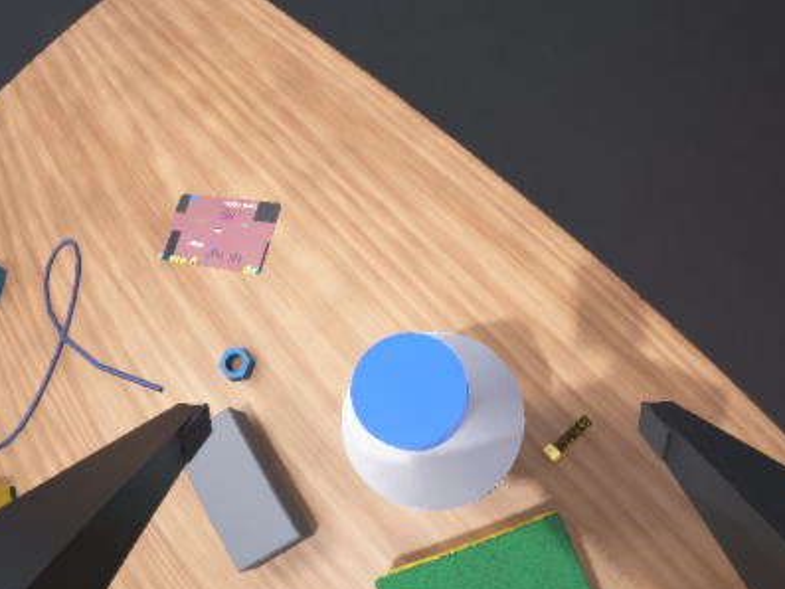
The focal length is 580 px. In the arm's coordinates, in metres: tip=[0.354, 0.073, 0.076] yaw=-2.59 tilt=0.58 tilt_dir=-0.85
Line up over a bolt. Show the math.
Bolt: pixel (566, 439)
Where the gripper would land: (426, 424)
Error right in the image ≈ 0.058 m
Error up in the image ≈ 0.010 m, ignoring height (the point only appears below the landing spot because of the viewpoint)
Image right, in the arm's axes = (cos(yaw), sin(yaw)) = (cos(-2.59), sin(-2.59)) = (-0.852, -0.524)
Image up, in the arm's axes = (-sin(yaw), cos(yaw)) = (0.524, -0.852)
Move = error right · image right + error up · image up = 0.058 · (-0.852, -0.524) + 0.010 · (0.524, -0.852) = (-0.044, -0.039) m
Target = tip + move = (0.354, 0.073) + (-0.044, -0.039) = (0.310, 0.034) m
Distance to move = √((-0.044)² + (-0.039)²) = 0.059 m
Lined up to begin with (within 0.02 m)? 0.059 ≥ 0.02, so no
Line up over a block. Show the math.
Block: pixel (246, 493)
Where the gripper would land: (426, 424)
Error right in the image ≈ -0.120 m
Error up in the image ≈ -0.019 m
Image right, in the arm's axes = (cos(yaw), sin(yaw)) = (cos(-2.59), sin(-2.59)) = (-0.852, -0.524)
Image up, in the arm's axes = (-sin(yaw), cos(yaw)) = (0.524, -0.852)
Move = error right · image right + error up · image up = -0.120 · (-0.852, -0.524) + (-0.019) · (0.524, -0.852) = (0.092, 0.079) m
Target = tip + move = (0.354, 0.073) + (0.092, 0.079) = (0.446, 0.152) m
Distance to move = √(0.092² + 0.079²) = 0.121 m
Lined up to begin with (within 0.02 m)? 0.121 ≥ 0.02, so no
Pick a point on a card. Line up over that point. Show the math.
Card: pixel (220, 232)
Where the gripper would land: (426, 424)
Error right in the image ≈ -0.166 m
Error up in the image ≈ 0.157 m
Image right, in the arm's axes = (cos(yaw), sin(yaw)) = (cos(-2.59), sin(-2.59)) = (-0.852, -0.524)
Image up, in the arm's axes = (-sin(yaw), cos(yaw)) = (0.524, -0.852)
Move = error right · image right + error up · image up = -0.166 · (-0.852, -0.524) + 0.157 · (0.524, -0.852) = (0.224, -0.047) m
Target = tip + move = (0.354, 0.073) + (0.224, -0.047) = (0.578, 0.026) m
Distance to move = √(0.224² + (-0.047)²) = 0.229 m
Lined up to begin with (within 0.02 m)? 0.229 ≥ 0.02, so no
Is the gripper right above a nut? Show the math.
Nut: pixel (230, 358)
Where the gripper would land: (426, 424)
Error right in the image ≈ -0.146 m
Error up in the image ≈ 0.065 m
Image right, in the arm's axes = (cos(yaw), sin(yaw)) = (cos(-2.59), sin(-2.59)) = (-0.852, -0.524)
Image up, in the arm's axes = (-sin(yaw), cos(yaw)) = (0.524, -0.852)
Move = error right · image right + error up · image up = -0.146 · (-0.852, -0.524) + 0.065 · (0.524, -0.852) = (0.158, 0.021) m
Target = tip + move = (0.354, 0.073) + (0.158, 0.021) = (0.512, 0.094) m
Distance to move = √(0.158² + 0.021²) = 0.159 m
Lined up (within 0.02 m)? 0.159 ≥ 0.02, so no
